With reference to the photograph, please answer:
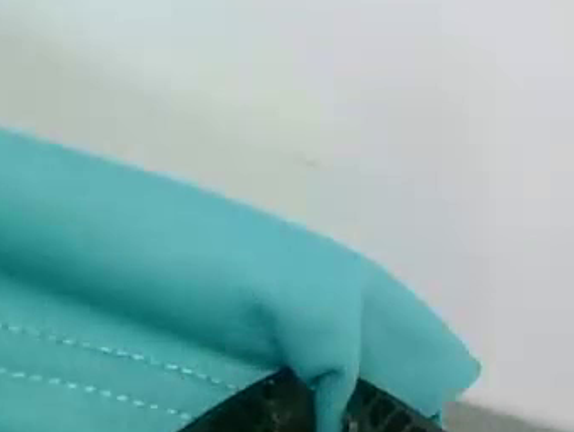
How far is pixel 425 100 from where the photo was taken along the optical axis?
350 mm

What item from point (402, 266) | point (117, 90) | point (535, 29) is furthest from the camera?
point (402, 266)

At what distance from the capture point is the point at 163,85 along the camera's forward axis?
36.5cm

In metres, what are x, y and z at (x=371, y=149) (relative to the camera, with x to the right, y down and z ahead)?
(0.041, -0.032, 0.373)

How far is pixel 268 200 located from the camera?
40.1 centimetres

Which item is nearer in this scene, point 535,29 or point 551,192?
point 535,29

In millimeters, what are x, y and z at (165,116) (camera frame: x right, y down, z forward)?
(-57, -47, 376)

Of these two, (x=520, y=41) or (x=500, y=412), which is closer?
(x=520, y=41)

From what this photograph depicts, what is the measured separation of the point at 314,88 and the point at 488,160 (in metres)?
0.092

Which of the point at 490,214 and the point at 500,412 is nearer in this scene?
the point at 490,214

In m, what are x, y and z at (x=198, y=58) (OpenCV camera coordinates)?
(-0.039, -0.070, 0.353)

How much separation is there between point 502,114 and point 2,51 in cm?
22.7

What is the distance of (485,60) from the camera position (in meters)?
0.333

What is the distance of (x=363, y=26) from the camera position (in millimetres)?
331

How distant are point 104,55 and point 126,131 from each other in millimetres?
40

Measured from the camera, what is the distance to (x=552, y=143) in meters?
0.355

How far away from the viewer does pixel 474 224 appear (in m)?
0.394

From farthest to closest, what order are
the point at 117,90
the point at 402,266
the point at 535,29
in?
1. the point at 402,266
2. the point at 117,90
3. the point at 535,29

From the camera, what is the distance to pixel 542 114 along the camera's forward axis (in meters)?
0.346

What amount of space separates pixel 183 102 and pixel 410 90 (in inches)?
4.19

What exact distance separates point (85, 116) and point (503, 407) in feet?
0.985

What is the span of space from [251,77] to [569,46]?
142 mm

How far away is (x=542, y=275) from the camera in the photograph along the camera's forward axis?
0.412m
